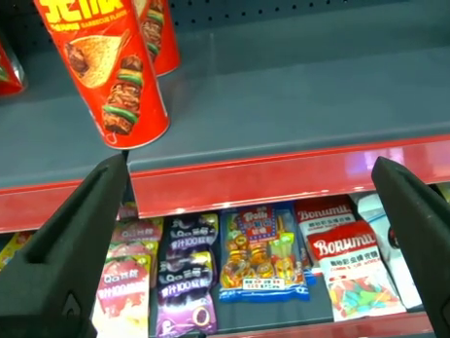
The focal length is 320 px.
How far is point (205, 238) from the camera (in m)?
0.656
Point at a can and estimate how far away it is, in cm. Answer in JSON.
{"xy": [93, 27], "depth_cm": 20.7}
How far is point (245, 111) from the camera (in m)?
0.296
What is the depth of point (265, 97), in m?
0.310
